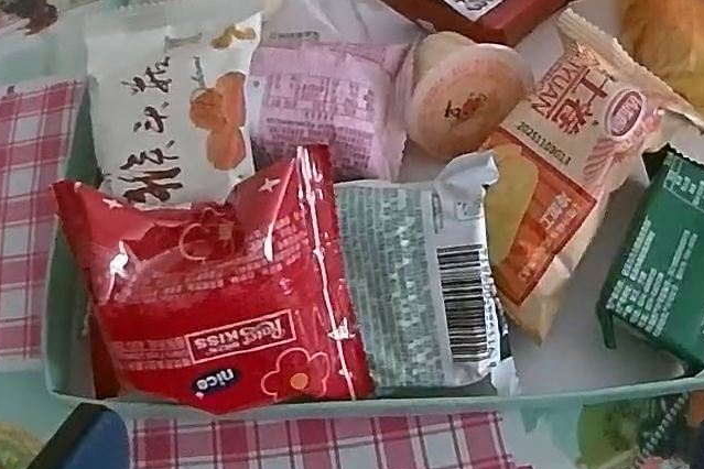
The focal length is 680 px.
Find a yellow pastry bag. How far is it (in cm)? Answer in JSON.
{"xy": [680, 9], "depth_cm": 23.2}
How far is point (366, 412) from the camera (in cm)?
18.6
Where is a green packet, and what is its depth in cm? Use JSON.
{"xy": [680, 279], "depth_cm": 20.2}
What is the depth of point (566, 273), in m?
0.208
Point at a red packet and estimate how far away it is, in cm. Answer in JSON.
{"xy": [217, 295], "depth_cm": 15.8}
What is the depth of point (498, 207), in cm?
20.9
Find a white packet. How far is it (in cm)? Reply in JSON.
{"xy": [173, 97], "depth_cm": 19.9}
